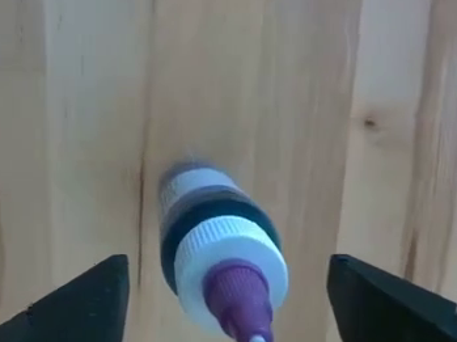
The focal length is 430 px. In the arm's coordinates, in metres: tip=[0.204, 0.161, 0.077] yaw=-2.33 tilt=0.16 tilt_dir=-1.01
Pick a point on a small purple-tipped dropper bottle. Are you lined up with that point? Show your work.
Small purple-tipped dropper bottle: at (218, 260)
Going straight down, the gripper lands at: (239, 278)
Offset right in the picture ≈ -0.006 m
Offset up in the picture ≈ 0.008 m
Picture right, in the arm's axes = (cos(yaw), sin(yaw)) = (cos(-2.33), sin(-2.33)) = (-0.688, -0.725)
Picture up, in the arm's axes = (-sin(yaw), cos(yaw)) = (0.725, -0.688)
Move = offset right × picture right + offset up × picture up = -0.006 × (-0.688, -0.725) + 0.008 × (0.725, -0.688) = (0.010, -0.001) m
New position = tip + move = (0.204, 0.161) + (0.010, -0.001) = (0.214, 0.160) m
Distance to move = √(0.010² + (-0.001)²) = 0.010 m
Lined up (within 0.02 m)? 0.010 < 0.02, so yes
